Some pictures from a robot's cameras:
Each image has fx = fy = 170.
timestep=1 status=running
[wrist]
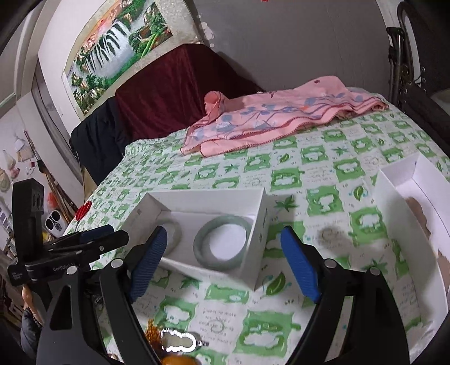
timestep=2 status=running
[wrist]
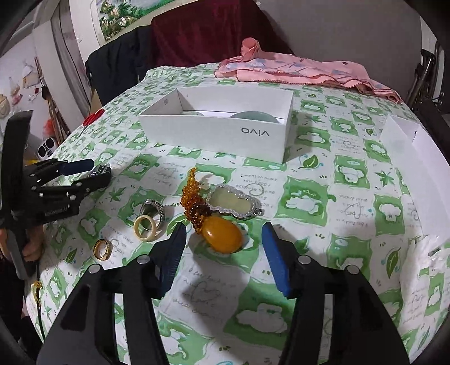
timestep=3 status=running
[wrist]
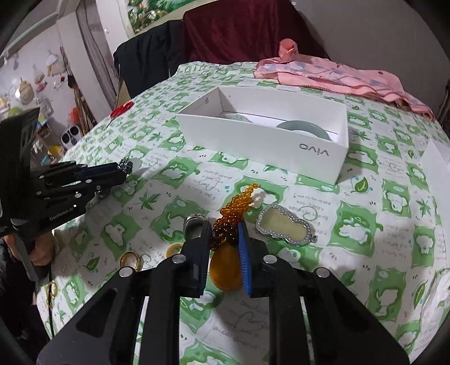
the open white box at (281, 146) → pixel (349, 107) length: 21.1 centimetres
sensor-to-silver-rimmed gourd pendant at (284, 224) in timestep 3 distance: 12.4 centimetres
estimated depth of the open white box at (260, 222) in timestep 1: 15.2 centimetres
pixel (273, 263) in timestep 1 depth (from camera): 14.8 centimetres
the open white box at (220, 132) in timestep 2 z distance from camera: 16.8 centimetres
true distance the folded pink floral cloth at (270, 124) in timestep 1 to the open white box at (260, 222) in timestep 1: 25.6 centimetres
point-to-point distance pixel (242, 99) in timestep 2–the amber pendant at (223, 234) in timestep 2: 18.8 centimetres
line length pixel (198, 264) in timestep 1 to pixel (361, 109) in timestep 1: 43.5 centimetres
